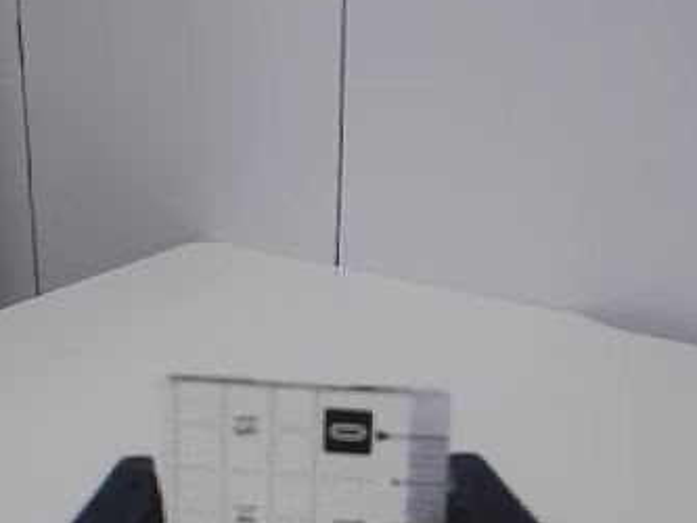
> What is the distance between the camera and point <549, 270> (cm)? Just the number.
88.9
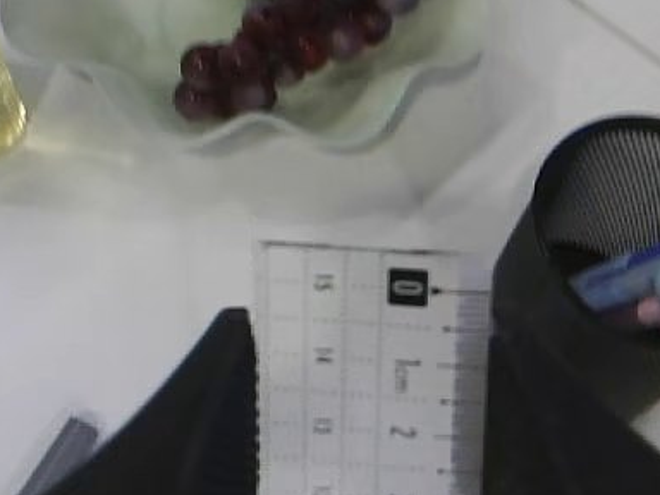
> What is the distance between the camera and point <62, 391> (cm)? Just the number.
33.8
